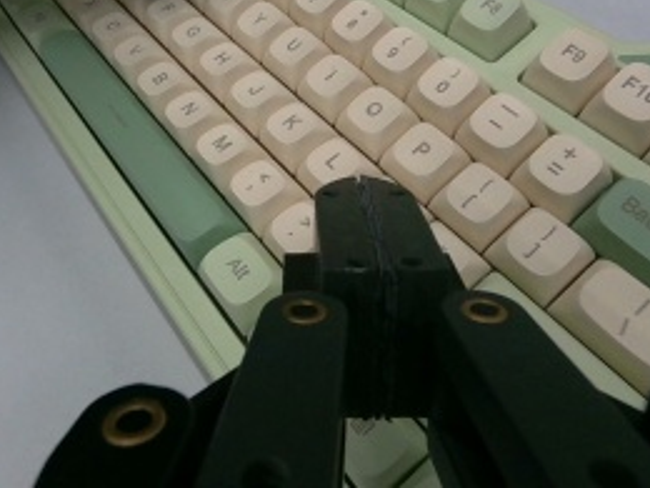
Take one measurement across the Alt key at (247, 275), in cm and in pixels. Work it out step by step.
Actual size ≈ 1.6 cm
Edge pixels: (218, 299), (268, 258)
Size in the image = √((268 - 218)² + (299 - 258)²) = 65 px
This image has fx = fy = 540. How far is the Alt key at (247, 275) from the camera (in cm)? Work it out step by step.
Distance = focal length × actual size / size in the image = 540 × 1.6 / 65 = 13.3 cm
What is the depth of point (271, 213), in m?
0.14
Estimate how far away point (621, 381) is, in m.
0.11
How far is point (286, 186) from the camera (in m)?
0.14
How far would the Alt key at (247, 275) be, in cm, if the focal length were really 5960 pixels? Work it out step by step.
Distance = focal length × actual size / size in the image = 5960 × 1.6 / 65 = 146.7 cm
